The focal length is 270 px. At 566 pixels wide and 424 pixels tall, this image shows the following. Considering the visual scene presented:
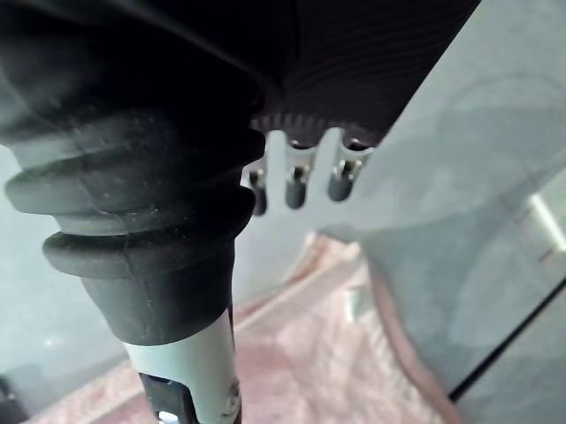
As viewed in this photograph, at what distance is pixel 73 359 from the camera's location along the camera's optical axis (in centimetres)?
26.0

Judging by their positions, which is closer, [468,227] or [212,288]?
[212,288]

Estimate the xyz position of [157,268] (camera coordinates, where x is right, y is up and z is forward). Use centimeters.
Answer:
(-2.6, -1.0, 6.1)

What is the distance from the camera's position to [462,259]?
341 mm

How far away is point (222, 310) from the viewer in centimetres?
8.4

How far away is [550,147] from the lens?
1.240ft

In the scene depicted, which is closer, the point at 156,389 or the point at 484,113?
the point at 156,389

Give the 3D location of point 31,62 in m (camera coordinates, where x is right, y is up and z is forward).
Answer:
(-0.034, 0.022, 0.037)

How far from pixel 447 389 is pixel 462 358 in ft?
0.136

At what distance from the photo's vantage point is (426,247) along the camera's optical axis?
13.13 inches

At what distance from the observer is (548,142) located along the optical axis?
0.378 meters

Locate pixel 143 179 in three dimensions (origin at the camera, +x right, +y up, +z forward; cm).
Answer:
(-2.5, 0.8, 5.2)

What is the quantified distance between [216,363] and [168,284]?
0.041 meters

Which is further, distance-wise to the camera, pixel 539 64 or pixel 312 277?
pixel 539 64

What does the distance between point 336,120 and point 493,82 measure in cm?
42.1

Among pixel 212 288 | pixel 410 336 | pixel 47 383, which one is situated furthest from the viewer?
pixel 410 336

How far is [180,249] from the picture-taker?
0.197 ft

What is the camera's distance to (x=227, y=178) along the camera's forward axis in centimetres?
6.3

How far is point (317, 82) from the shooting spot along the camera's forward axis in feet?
0.243

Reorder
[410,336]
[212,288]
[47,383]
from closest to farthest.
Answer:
[212,288]
[47,383]
[410,336]

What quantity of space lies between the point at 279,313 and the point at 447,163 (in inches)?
11.13

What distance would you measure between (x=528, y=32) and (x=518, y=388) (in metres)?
0.503

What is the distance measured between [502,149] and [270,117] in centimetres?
41.9
